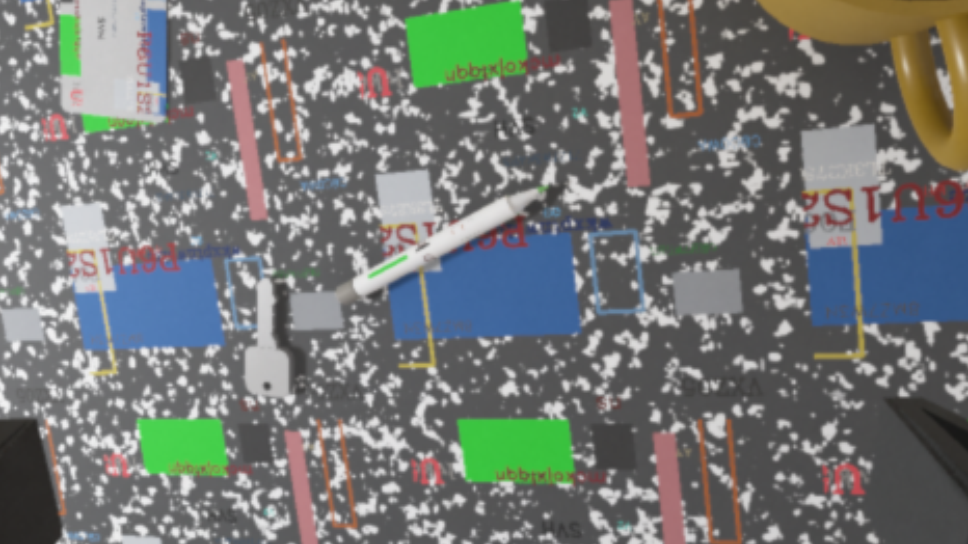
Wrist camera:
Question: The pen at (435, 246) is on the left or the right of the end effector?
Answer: left

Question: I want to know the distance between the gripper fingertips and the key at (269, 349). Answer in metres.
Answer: about 0.253 m

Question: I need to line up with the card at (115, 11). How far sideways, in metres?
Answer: left: 0.153 m

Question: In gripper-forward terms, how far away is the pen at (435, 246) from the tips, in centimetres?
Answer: about 19.5 cm

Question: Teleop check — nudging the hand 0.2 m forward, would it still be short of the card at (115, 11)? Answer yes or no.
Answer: yes

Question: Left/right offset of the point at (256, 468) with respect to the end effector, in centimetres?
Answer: left: 10.0 cm

